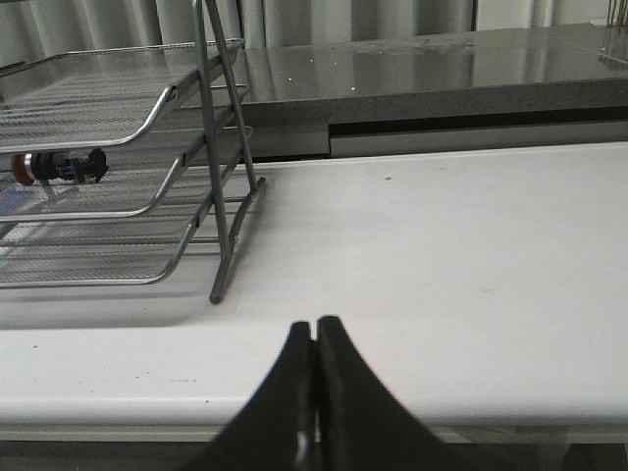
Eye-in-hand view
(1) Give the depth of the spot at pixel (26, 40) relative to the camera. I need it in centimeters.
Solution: 127.0
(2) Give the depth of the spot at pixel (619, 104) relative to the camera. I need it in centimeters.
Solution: 68.4
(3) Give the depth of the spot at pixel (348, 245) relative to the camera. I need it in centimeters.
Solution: 51.6
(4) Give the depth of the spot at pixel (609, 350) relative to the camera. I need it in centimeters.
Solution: 35.6
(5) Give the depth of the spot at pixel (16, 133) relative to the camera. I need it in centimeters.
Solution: 41.5
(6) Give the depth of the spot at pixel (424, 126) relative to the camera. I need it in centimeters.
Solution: 73.4
